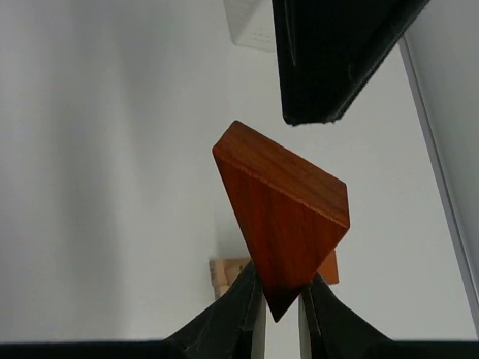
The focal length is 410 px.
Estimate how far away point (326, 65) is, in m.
0.10
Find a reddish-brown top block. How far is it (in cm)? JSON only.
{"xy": [290, 205], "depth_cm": 10.5}
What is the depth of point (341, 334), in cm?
8.5
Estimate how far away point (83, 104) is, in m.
0.37
